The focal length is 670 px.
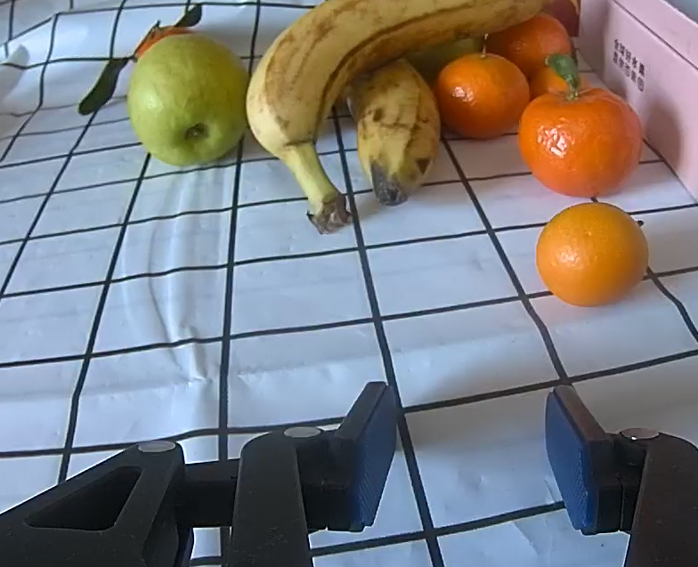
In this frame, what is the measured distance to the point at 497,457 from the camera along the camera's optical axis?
161 millimetres

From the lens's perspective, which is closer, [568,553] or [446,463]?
[568,553]

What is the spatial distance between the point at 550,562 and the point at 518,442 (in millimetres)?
36

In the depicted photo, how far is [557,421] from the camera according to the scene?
0.413 feet

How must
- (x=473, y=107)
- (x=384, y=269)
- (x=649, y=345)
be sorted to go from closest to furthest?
(x=649, y=345)
(x=384, y=269)
(x=473, y=107)

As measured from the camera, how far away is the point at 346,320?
0.684 feet

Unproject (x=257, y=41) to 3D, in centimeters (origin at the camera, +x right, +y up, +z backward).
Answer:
(-6.4, 15.7, -41.8)

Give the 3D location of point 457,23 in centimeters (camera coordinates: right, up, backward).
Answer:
(4.6, 11.6, -28.1)

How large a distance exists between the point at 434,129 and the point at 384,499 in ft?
0.51

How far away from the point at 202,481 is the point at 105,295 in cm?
15.1

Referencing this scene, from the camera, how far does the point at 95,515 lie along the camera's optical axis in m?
0.08

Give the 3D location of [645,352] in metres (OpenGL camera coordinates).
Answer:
(0.087, -0.021, -0.183)

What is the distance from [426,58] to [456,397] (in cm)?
18.7

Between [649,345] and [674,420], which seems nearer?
[674,420]

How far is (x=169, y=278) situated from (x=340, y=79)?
0.347ft

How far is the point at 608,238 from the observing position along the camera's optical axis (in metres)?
0.18

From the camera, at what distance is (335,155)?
0.30 m

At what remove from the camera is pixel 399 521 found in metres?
0.15

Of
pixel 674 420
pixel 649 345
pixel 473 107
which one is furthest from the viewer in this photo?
pixel 473 107

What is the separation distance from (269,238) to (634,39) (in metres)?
0.20

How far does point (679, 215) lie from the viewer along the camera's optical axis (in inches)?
9.33

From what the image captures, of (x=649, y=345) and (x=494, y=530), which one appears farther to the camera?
(x=649, y=345)

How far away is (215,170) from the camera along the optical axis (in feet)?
0.97
